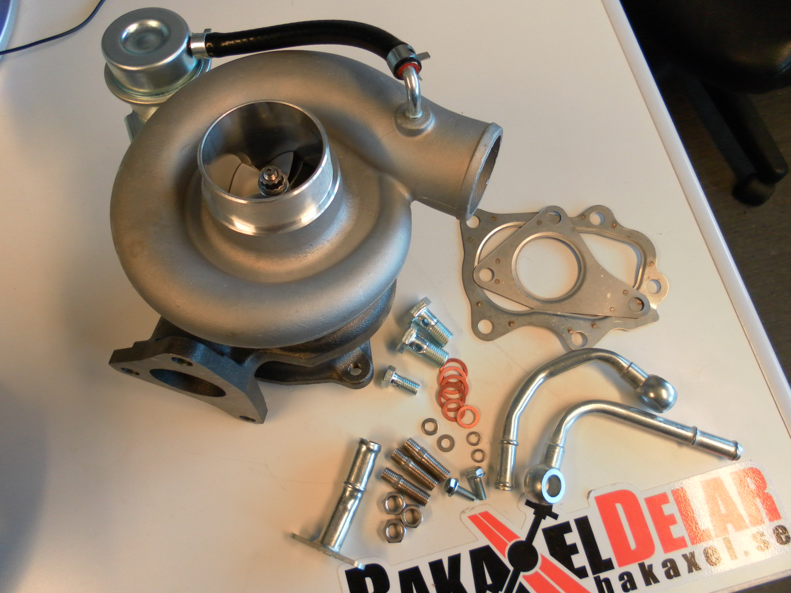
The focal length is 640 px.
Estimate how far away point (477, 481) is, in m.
0.422
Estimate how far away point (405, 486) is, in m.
0.424
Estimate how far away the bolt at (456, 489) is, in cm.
42.8
